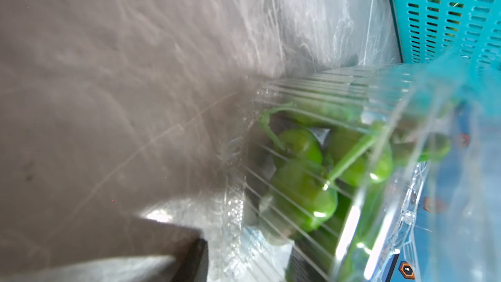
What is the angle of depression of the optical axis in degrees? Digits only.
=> 37
